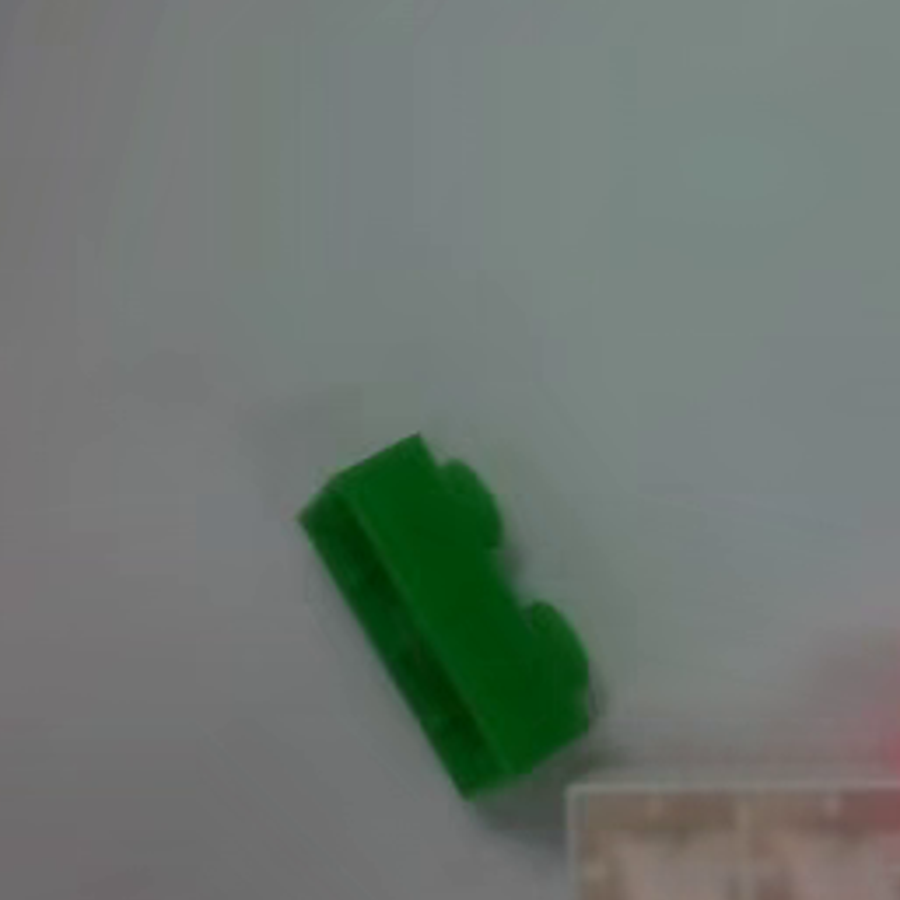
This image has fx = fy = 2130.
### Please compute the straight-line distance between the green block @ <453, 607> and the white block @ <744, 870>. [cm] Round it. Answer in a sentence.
A straight line from the green block @ <453, 607> to the white block @ <744, 870> would be 3 centimeters long.

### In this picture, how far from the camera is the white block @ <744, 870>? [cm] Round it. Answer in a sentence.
The white block @ <744, 870> appears at a camera distance of 19 centimeters.

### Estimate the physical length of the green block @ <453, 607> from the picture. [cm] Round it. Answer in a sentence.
The maximum extent of the green block @ <453, 607> is roughly 3 centimeters.

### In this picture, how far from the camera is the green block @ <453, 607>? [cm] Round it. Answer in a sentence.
From the viewpoint of this photo, the green block @ <453, 607> is 19 centimeters away.

